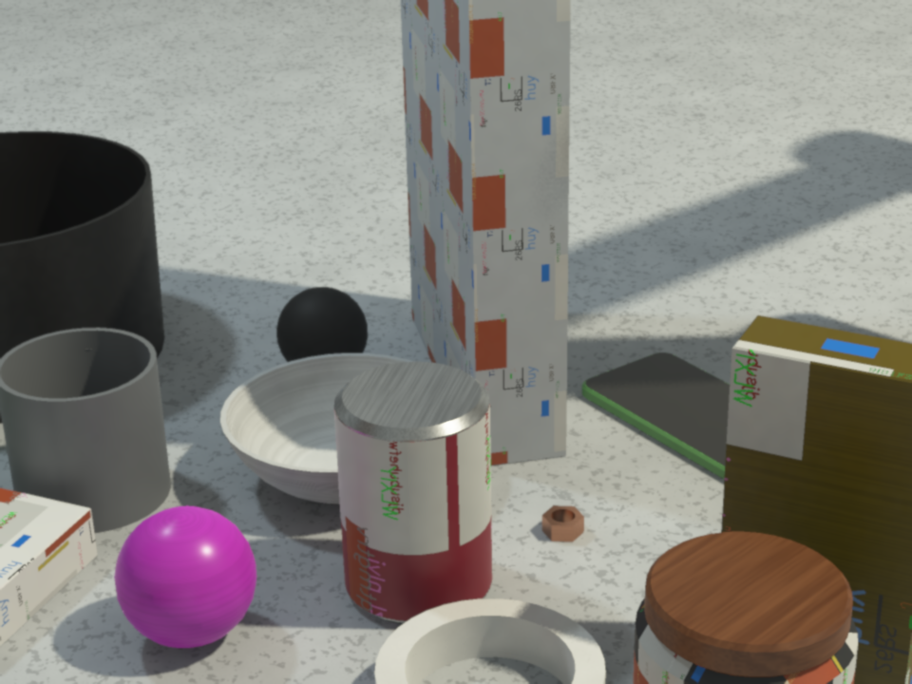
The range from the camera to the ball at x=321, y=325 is one hundred one centimetres.
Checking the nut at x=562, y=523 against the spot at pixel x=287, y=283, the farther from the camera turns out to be the spot at pixel x=287, y=283.
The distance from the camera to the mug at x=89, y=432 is eighty-six centimetres.
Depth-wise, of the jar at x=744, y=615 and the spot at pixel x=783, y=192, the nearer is the jar at x=744, y=615.
